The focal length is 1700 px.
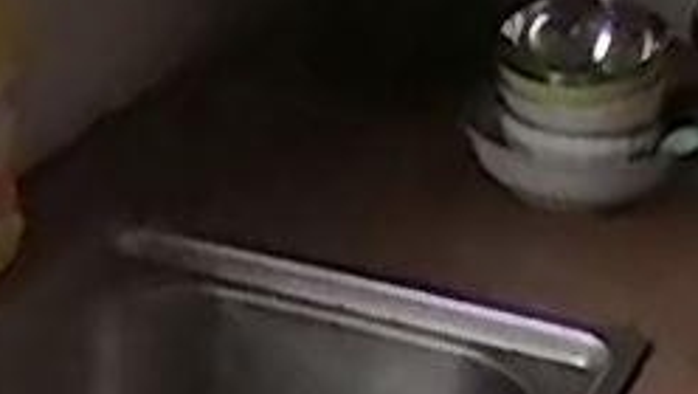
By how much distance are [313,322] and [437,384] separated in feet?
0.296

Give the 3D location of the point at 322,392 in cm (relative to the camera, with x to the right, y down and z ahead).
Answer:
(-1.7, 12.7, 110.6)

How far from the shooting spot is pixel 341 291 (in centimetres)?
108.6

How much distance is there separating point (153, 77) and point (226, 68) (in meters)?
0.056

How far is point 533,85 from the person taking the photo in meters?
1.114

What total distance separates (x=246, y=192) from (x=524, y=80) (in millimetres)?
277

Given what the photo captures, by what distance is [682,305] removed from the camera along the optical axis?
1191 mm

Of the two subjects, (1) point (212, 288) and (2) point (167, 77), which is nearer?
(1) point (212, 288)

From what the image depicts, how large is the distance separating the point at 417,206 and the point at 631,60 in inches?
8.12

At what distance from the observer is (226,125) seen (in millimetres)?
1289

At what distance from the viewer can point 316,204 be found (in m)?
1.286

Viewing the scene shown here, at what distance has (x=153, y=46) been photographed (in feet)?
4.166

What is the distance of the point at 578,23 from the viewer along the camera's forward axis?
112.5 cm

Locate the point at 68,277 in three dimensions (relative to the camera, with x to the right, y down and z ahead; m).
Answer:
(-0.177, 0.051, 1.075)

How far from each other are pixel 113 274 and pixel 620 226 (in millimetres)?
348

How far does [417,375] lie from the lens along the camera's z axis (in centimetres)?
107.1

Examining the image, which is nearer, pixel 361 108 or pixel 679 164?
pixel 679 164

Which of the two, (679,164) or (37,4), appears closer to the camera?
(679,164)

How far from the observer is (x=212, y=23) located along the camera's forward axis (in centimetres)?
125.3

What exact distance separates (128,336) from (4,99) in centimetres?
18.3

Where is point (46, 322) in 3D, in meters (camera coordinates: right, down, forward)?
(-0.190, 0.079, 1.072)
